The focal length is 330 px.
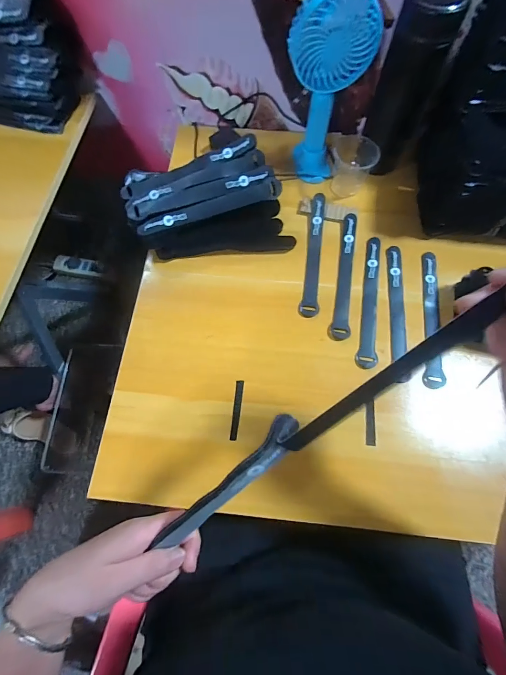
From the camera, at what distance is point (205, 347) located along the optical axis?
0.434m

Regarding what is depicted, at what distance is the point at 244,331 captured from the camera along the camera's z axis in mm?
442

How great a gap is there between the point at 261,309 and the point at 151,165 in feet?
1.662

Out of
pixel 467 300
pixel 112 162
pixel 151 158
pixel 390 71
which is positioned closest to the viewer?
pixel 467 300

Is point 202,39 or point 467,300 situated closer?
point 467,300

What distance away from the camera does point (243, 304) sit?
1.498 ft

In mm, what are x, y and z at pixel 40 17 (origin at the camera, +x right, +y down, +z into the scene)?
(-306, -462, 475)

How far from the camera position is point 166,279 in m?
0.457

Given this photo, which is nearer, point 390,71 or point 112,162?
point 390,71

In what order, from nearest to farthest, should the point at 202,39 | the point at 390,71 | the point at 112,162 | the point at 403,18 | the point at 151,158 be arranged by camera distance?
the point at 403,18 < the point at 390,71 < the point at 202,39 < the point at 151,158 < the point at 112,162

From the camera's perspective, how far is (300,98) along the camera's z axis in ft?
1.890

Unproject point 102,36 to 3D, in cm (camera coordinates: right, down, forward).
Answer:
(-24.6, -49.3, 53.9)

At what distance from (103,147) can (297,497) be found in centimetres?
112.3

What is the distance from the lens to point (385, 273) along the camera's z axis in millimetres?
477

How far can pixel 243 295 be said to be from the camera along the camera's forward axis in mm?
461

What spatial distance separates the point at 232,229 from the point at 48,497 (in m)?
0.802

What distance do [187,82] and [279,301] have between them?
44.6cm

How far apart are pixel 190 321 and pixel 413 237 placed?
364 millimetres

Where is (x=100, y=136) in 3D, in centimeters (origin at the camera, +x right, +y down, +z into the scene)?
(-46.4, -61.2, 100.3)

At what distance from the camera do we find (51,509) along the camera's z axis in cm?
81.3

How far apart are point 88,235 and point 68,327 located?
0.319 metres

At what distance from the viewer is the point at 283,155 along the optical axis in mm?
585

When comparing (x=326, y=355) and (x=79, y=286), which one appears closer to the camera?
(x=326, y=355)
